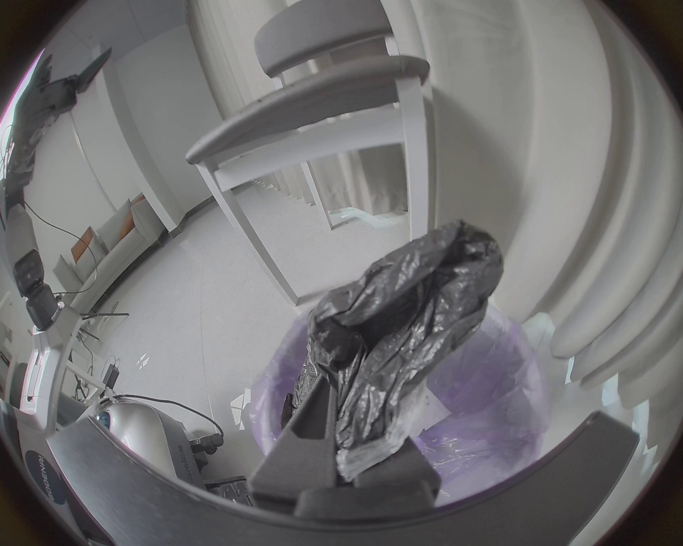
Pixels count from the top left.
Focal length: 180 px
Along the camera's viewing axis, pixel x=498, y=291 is 32.8 cm out.
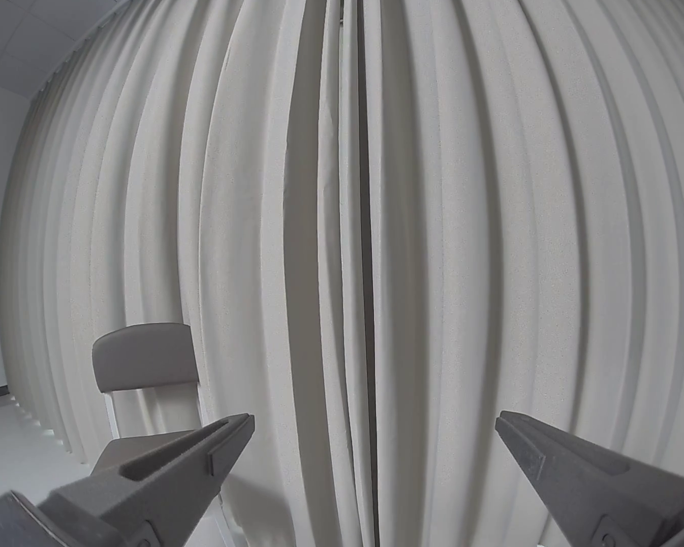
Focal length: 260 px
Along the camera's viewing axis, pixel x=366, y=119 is 55.9 cm out.
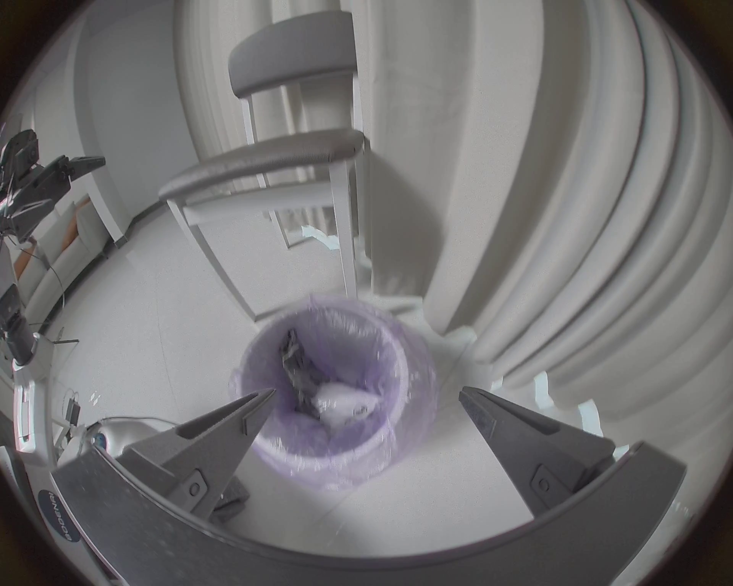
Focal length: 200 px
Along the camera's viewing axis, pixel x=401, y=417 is 19.6 cm out.
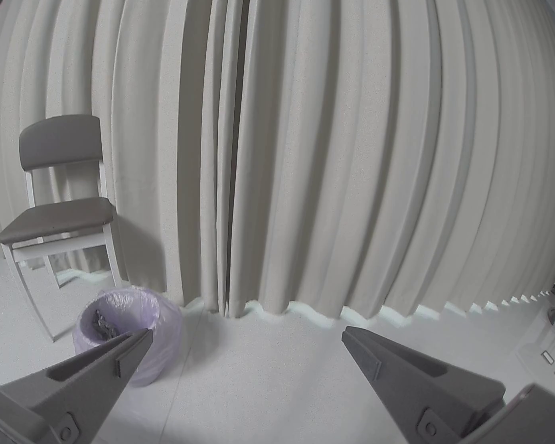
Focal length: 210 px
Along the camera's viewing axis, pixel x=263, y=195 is 70.2 cm out.
